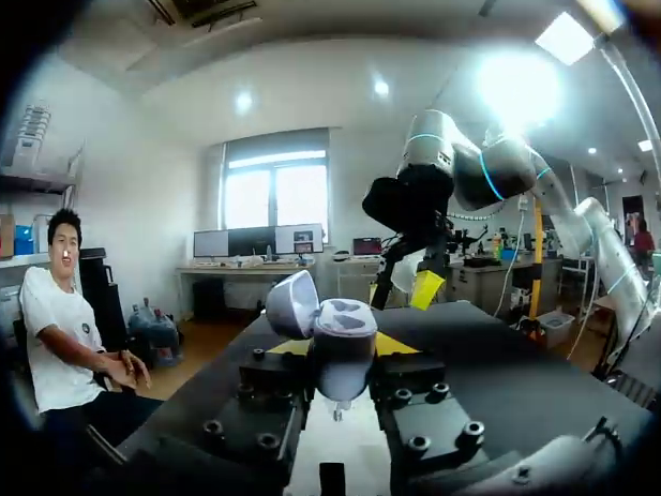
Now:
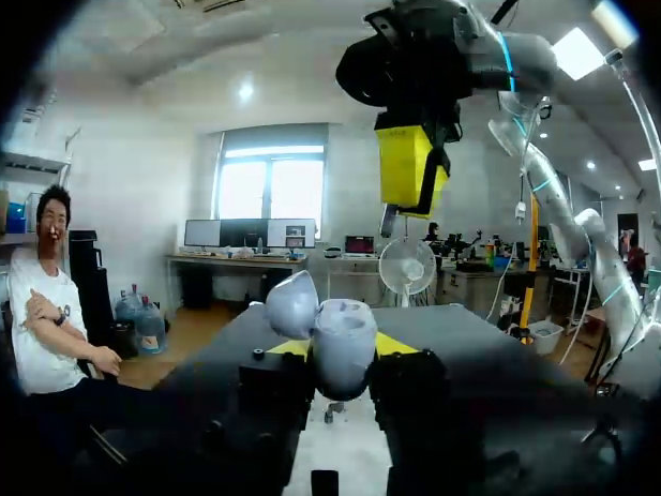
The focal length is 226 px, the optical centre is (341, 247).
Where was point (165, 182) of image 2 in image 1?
[170, 196]
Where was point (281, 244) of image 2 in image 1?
[289, 251]
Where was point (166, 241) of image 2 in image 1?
[175, 254]
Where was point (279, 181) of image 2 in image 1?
[283, 188]
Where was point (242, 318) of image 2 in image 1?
[253, 325]
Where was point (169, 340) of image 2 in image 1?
[184, 351]
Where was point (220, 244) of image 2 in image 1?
[229, 254]
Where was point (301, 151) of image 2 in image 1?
[303, 157]
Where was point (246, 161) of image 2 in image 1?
[250, 170]
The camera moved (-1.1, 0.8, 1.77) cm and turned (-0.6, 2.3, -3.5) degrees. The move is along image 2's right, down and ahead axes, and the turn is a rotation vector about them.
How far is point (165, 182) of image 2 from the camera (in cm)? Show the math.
Same point in image 1: (170, 196)
Lens distortion: too large to triangulate
Depth by eye: about 200.7 cm
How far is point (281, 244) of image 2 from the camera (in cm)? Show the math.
Same point in image 1: (289, 251)
Lens distortion: small
With the camera's turn undone = (289, 251) rotated by (0.6, -2.3, 3.5) degrees = (279, 245)
Shift in x = 279 - 281 = -2 px, too small to triangulate
Depth by eye: about 253.4 cm
